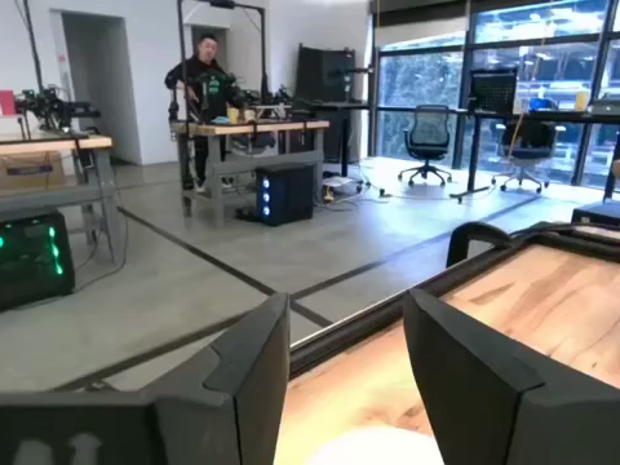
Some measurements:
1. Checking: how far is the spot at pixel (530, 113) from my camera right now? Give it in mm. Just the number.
3358
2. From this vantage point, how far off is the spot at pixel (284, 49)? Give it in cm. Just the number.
441.5
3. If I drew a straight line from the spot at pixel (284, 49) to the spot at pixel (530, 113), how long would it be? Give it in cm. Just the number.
248.8
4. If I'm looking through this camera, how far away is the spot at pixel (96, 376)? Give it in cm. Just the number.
153.2
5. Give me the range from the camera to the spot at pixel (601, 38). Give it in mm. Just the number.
3803
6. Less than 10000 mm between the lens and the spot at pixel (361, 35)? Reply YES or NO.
YES
